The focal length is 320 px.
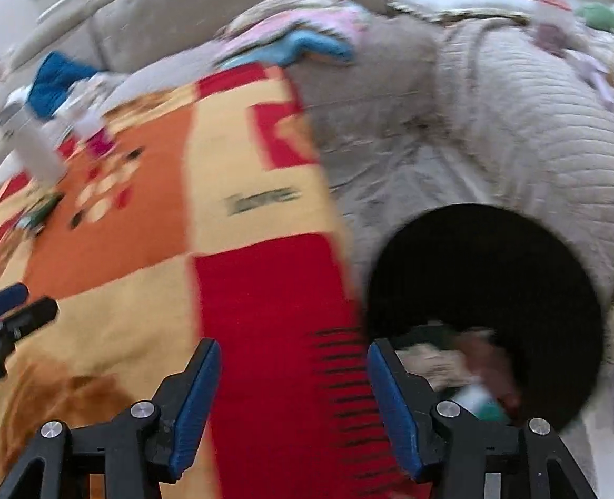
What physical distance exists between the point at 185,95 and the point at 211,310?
44.7cm

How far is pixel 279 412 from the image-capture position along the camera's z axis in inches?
6.23

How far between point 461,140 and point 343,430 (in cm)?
105.4

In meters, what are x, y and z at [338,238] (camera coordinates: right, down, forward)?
(0.025, -0.009, 0.250)

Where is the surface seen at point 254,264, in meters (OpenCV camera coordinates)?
(-0.037, 0.011, 0.227)

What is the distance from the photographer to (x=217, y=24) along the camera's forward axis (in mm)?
1225

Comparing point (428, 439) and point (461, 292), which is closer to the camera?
point (428, 439)

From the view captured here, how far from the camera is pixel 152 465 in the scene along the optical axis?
0.06 meters

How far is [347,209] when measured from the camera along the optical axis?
0.94 m

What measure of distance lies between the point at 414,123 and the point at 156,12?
1.29 metres

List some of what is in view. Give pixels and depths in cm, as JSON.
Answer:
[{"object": "round black bin", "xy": [487, 258], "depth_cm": 26.4}, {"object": "beige quilted sofa", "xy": [523, 116], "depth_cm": 61.0}, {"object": "white bottle", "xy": [33, 148], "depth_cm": 36.4}]

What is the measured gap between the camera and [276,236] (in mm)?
242

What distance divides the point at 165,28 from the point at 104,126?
4.069 feet

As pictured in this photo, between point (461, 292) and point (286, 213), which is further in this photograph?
point (461, 292)

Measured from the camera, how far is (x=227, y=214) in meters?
0.27

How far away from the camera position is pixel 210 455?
0.14 meters

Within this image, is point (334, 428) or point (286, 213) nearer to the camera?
point (334, 428)

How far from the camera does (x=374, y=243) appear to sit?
0.85 metres
